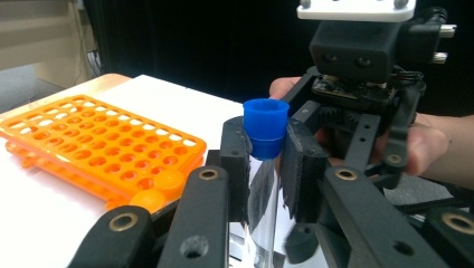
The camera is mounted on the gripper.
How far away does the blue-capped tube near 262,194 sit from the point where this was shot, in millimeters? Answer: About 100 mm.
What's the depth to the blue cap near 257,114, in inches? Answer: About 3.8 in.
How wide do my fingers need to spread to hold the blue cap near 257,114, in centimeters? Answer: About 1.7 cm.
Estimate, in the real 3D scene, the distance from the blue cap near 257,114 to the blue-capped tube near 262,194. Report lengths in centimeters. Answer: About 3.3 cm.
